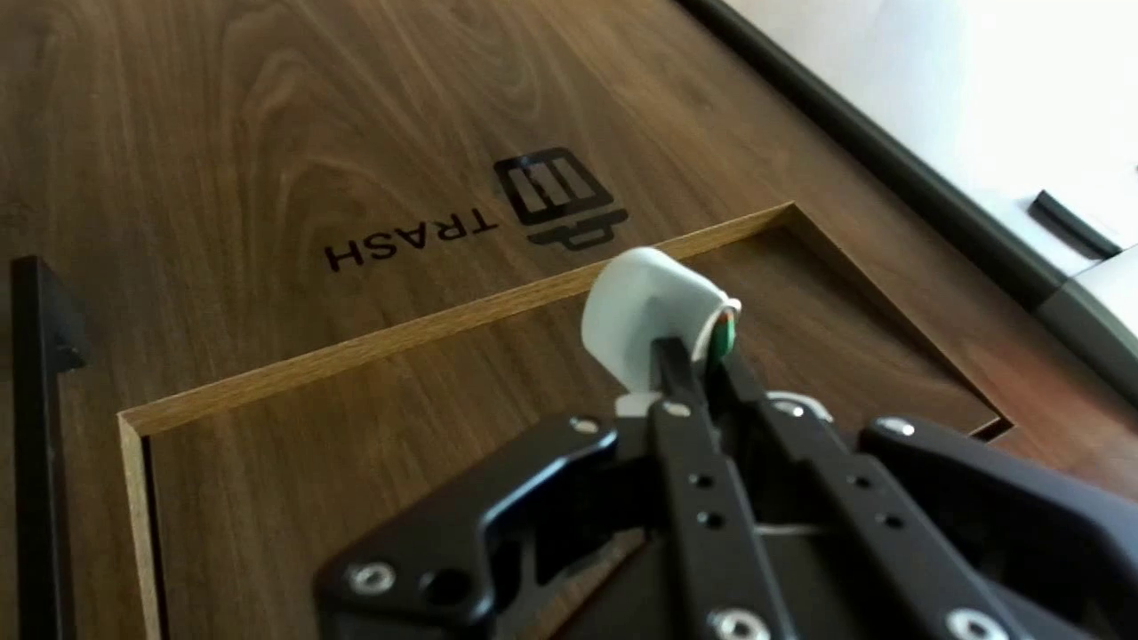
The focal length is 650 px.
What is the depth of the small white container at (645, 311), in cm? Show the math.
Actual size ≈ 3.5 cm
Opposite edges: (618, 379), (694, 271)
Size in the image = sqrt((694 - 618)^2 + (379 - 271)^2) = 132 px
Distance from the camera = focal length * actual size / size in the image = 650 * 3.5 / 132 = 17.2 cm
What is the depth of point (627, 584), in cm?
8.6
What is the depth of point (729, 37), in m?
0.46
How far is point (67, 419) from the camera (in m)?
0.24
